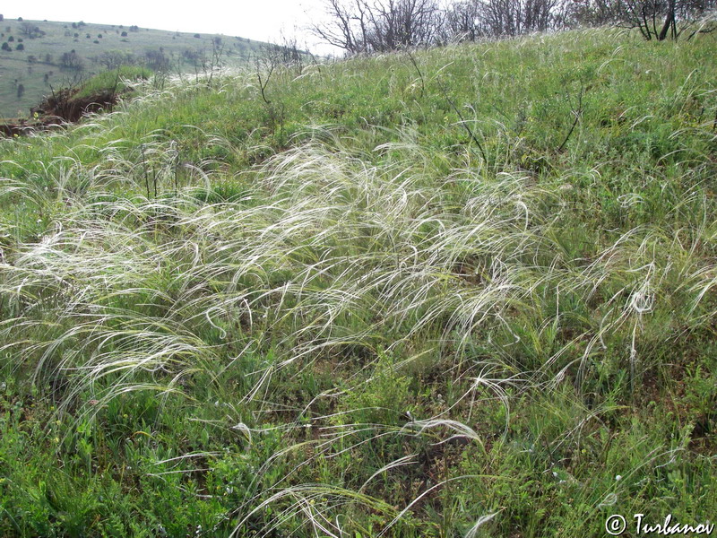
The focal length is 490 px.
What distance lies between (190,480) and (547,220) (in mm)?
2722

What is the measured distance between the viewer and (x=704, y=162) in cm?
358

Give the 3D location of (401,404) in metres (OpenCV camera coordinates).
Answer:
(0.20, 0.63, 2.26)

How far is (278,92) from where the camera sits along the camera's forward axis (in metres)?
7.27

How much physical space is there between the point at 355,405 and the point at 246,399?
0.56m

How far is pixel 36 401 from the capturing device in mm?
2455

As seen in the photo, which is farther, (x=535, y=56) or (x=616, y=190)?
(x=535, y=56)

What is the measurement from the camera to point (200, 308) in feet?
9.90

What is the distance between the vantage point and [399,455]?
6.81 ft

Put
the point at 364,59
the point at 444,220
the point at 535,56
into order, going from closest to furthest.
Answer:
the point at 444,220 → the point at 535,56 → the point at 364,59

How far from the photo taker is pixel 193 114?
677cm

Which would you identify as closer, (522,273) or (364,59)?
(522,273)

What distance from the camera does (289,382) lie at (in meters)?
2.46

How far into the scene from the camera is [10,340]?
9.13 ft

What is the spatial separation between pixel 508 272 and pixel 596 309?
1.63 feet

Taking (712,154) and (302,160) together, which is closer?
(712,154)

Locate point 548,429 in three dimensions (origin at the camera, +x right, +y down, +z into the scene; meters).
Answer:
(0.80, 0.68, 2.05)

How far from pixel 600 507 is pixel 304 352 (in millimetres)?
1472

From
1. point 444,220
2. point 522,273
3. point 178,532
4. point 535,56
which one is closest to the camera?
point 178,532

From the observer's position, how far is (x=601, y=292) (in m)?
2.80

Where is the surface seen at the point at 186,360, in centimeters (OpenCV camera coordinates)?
(-91, 48, 259)

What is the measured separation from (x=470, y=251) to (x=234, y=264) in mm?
1600

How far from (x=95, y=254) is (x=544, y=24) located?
72.7ft
